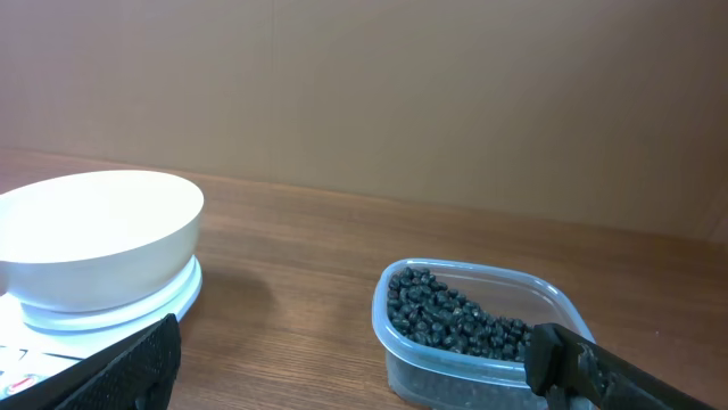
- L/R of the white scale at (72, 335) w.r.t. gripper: Left.
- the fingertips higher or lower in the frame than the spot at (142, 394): Higher.
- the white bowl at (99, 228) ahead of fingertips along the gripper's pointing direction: 25.1 centimeters.
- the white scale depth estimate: 28.2 centimeters.
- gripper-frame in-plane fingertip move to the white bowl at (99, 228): Left by 26.4 centimeters / down by 10.3 centimeters.
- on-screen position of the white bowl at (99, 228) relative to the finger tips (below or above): Above.
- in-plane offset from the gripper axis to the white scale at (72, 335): Left by 22.3 centimeters / down by 13.8 centimeters.
